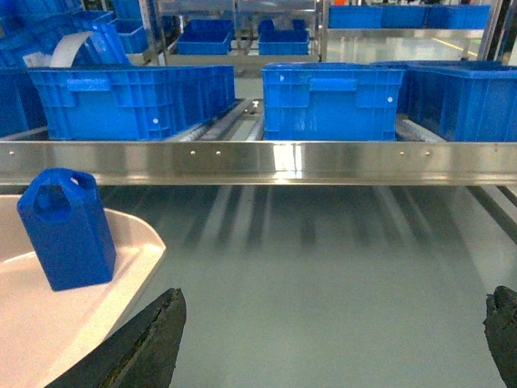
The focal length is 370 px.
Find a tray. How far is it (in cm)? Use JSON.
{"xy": [44, 330], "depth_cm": 25.4}
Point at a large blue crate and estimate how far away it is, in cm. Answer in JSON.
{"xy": [341, 102], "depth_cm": 83.2}
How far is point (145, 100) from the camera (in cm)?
85.0
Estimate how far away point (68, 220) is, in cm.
26.4
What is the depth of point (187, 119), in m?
1.034
